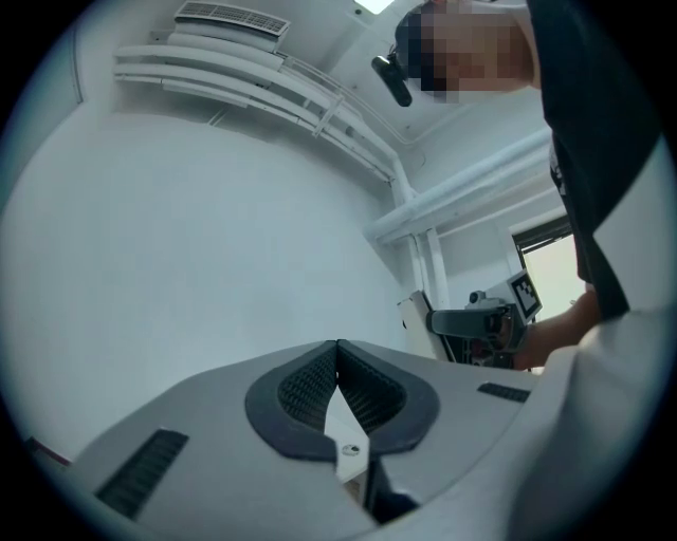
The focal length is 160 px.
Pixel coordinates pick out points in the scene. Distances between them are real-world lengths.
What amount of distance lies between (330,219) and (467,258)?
1234 mm

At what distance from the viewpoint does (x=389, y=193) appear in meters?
1.78

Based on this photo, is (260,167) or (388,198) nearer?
(260,167)

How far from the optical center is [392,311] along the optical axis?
1480mm

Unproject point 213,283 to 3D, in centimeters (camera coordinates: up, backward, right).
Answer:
(-7.6, -70.3, -64.5)

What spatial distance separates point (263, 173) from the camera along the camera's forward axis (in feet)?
3.36

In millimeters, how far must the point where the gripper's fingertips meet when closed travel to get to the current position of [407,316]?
140

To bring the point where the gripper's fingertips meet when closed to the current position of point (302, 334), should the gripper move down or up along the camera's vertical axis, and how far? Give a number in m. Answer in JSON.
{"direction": "down", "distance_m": 0.346}

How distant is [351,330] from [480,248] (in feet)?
4.20

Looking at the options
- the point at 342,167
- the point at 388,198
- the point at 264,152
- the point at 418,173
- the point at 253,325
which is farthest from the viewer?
the point at 388,198

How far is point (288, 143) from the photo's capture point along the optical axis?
1.23 m

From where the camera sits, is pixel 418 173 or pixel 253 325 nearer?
pixel 253 325

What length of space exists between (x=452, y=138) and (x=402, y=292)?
1.73m

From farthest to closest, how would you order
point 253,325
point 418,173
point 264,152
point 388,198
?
1. point 388,198
2. point 418,173
3. point 264,152
4. point 253,325

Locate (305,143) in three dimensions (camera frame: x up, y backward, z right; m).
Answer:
(1.283, -1.359, -0.331)

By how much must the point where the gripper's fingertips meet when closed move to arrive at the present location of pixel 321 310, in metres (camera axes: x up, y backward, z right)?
(-0.221, -0.930, -0.120)

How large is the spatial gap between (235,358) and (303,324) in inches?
16.77

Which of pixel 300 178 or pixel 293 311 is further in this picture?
pixel 300 178

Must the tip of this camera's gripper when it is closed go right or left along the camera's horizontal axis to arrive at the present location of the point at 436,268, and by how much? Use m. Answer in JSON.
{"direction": "right", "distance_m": 0.805}

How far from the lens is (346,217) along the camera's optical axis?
4.658ft

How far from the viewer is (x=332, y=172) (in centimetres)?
147.4

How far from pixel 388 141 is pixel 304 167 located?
3.575 feet

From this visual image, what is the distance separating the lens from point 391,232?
4.722 ft

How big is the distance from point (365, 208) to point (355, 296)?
37.69 inches

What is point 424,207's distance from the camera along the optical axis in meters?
1.06

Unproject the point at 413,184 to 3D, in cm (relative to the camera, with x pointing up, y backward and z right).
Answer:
(87.9, -145.1, 77.7)

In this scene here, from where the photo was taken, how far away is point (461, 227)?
1.22 metres
